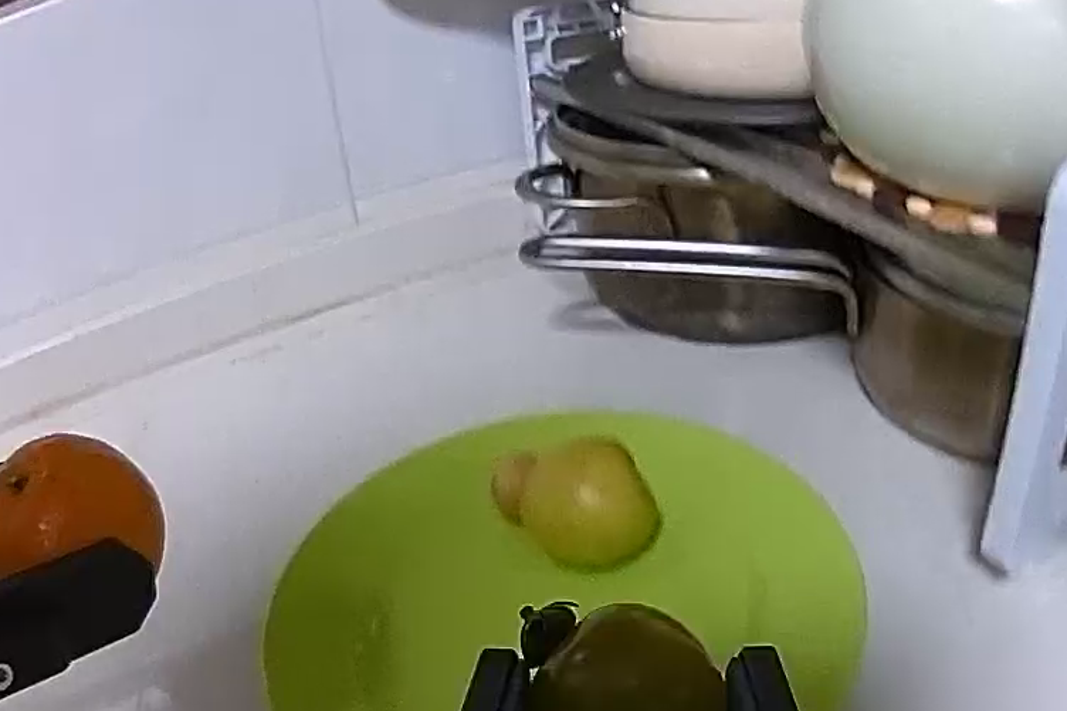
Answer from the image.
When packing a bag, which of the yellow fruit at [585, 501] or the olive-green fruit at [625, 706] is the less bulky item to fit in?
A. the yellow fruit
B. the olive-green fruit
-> B
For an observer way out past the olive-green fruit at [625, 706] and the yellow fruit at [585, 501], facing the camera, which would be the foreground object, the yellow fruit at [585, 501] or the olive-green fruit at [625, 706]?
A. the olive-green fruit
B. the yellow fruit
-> B
